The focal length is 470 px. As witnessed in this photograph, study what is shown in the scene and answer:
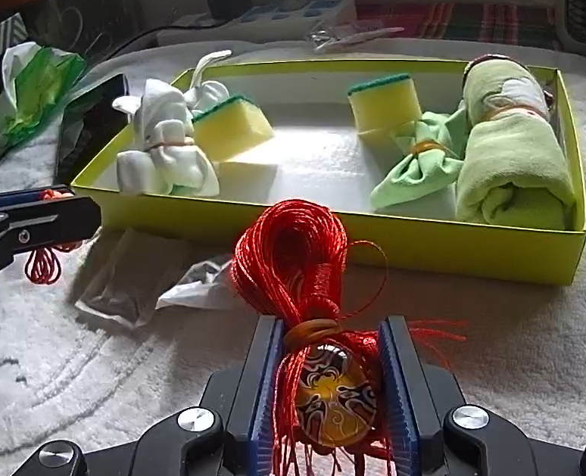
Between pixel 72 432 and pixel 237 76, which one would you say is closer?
pixel 72 432

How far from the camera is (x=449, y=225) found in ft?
0.575

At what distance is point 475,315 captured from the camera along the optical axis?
0.182m

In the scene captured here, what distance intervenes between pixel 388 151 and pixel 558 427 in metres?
0.180

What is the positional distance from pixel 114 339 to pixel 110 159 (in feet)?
0.420

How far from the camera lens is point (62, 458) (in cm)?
6.7

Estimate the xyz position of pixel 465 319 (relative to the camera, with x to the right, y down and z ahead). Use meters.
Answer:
(0.071, 0.035, 0.182)

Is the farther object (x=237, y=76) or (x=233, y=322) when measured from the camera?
(x=237, y=76)

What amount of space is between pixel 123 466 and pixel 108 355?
155 mm

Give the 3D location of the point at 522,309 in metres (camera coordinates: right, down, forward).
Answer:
(0.096, 0.031, 0.177)

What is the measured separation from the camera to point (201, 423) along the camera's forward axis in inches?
3.09

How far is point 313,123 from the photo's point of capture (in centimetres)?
30.8

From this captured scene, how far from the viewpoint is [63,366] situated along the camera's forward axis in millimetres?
213

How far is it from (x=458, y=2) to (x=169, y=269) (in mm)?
465

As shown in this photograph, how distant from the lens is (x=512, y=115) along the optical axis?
0.199 meters

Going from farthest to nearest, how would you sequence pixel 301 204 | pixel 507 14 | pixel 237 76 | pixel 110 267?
pixel 507 14, pixel 237 76, pixel 110 267, pixel 301 204

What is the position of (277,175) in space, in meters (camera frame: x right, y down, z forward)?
(-0.009, -0.036, 0.272)

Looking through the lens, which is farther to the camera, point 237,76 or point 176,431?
point 237,76

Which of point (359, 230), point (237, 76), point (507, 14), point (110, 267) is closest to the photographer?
point (359, 230)

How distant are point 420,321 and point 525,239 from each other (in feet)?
0.180

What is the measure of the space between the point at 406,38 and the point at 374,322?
0.317 metres

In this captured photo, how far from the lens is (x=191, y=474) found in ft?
0.232

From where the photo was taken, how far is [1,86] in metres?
0.497
